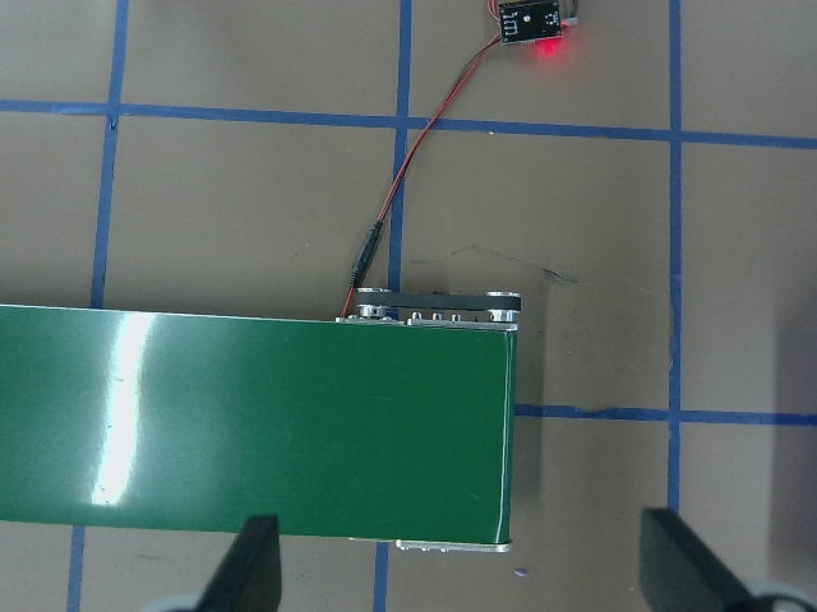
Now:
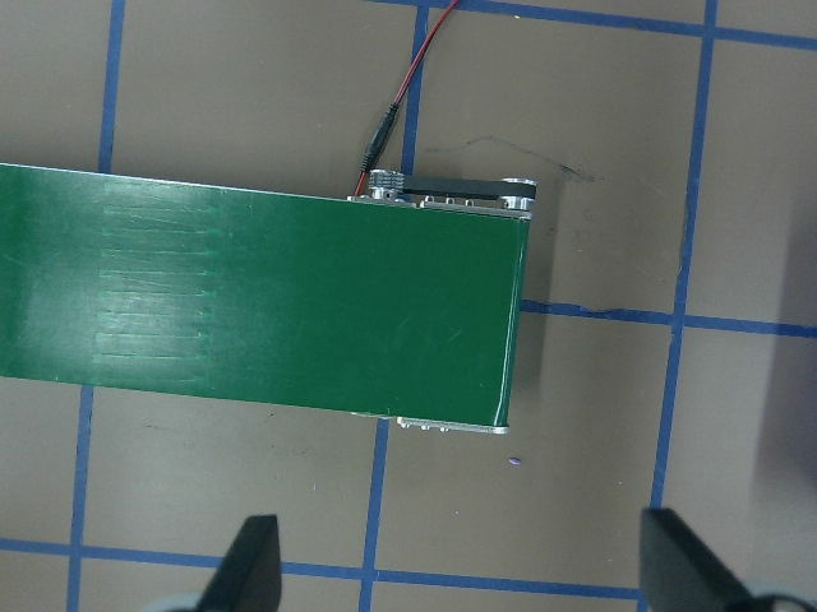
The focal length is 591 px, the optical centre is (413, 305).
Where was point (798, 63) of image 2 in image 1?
[764, 159]
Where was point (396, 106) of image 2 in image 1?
[380, 223]
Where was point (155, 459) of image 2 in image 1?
[148, 592]
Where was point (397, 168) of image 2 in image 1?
[384, 284]
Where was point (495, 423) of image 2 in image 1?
[497, 541]
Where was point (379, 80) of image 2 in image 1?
[363, 199]
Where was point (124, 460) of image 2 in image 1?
[116, 595]
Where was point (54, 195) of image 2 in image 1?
[46, 334]
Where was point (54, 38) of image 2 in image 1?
[48, 176]
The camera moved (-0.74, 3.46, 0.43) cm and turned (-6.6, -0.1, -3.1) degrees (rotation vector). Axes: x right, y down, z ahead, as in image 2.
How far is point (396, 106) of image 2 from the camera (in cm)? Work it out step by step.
Same point in image 1: (380, 223)
Lens distortion: small
With the camera's turn undone = (380, 223) rotated by (6.6, 0.1, 3.1) degrees = (387, 151)
Shift in y = 151 − 106 = 45 px
Pixels from centre = 151 − 305 = -154 px
Depth = (focal length × move down − pixels from centre × move ahead) ÷ shift = (591 × 3.46 − (-154) × 0.43) ÷ 45 = (2044.86 − (-66.22)) ÷ 45 = 2111.08 ÷ 45 = 46.9 cm
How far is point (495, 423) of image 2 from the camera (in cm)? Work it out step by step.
Same point in image 1: (497, 541)
Lens distortion: small
With the camera's turn undone = (497, 541) rotated by (6.6, 0.1, 3.1) degrees = (484, 469)
Shift in y = 469 − 423 = 46 px
Pixels from centre = 469 − 305 = 164 px
Depth = (focal length × move down − pixels from centre × move ahead) ÷ shift = (591 × 3.46 − 164 × 0.43) ÷ 46 = (2044.86 − 70.52) ÷ 46 = 1974.34 ÷ 46 = 42.9 cm
